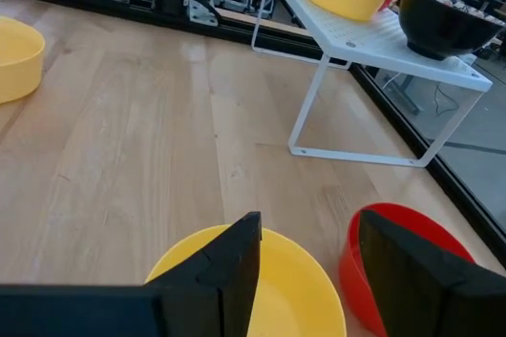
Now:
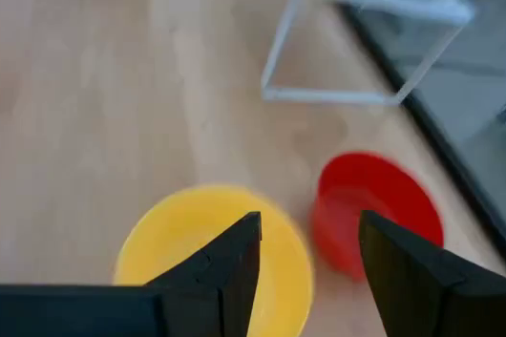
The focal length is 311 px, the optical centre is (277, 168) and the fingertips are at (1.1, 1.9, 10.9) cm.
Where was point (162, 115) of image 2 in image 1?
[196, 163]
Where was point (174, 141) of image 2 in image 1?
[204, 187]
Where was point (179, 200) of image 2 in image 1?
[204, 234]
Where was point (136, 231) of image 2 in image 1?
[160, 260]
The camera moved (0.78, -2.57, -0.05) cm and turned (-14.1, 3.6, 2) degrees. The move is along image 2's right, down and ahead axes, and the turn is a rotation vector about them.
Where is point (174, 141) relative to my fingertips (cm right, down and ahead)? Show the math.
Match in image 1: (204, 187)
Lens distortion: small
With the camera's turn undone = (204, 187) rotated by (14.1, -3.6, -2) degrees = (181, 112)
Shift in y = 112 − 141 = -29 px
Pixels from centre = 112 − 168 = -56 px
Depth = (focal length × move down − pixels from centre × move ahead) ÷ shift = (311 × (-2.57) − (-56) × (-0.05)) ÷ (-29) = (-799.27 − 2.8) ÷ (-29) = -802.07 ÷ (-29) = 27.7 cm
Right of the camera = (x − centre x) × depth ÷ focal length = (174 − 277) × 27.7 ÷ 311 = -9.2 cm
Down from the camera = (y − centre y) × depth ÷ focal length = (141 − 168) × 27.7 ÷ 311 = -2.4 cm
Offset = (right, down, depth) − fingertips = (-9.2, -2.4, 27.7) − (1.1, 1.9, 10.9) = (-10.3, -4.3, 16.8) cm
Would closing now pinch that exact spot? no
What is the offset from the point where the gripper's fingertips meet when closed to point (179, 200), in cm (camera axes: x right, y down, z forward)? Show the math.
Match in image 1: (204, 234)
Lens distortion: small
With the camera's turn undone = (204, 234) rotated by (14.1, -3.6, -2) degrees = (186, 160)
Shift in y = 160 − 200 = -40 px
Pixels from centre = 160 − 168 = -8 px
Depth = (focal length × move down − pixels from centre × move ahead) ÷ shift = (311 × (-2.57) − (-8) × (-0.05)) ÷ (-40) = (-799.27 − 0.4) ÷ (-40) = -799.67 ÷ (-40) = 20.0 cm
Right of the camera = (x − centre x) × depth ÷ focal length = (179 − 277) × 20.0 ÷ 311 = -6.3 cm
Down from the camera = (y − centre y) × depth ÷ focal length = (200 − 168) × 20.0 ÷ 311 = 2.1 cm
Offset = (right, down, depth) − fingertips = (-6.3, 2.1, 20.0) − (1.1, 1.9, 10.9) = (-7.4, 0.2, 9.1) cm
Would closing now pinch that exact spot? no
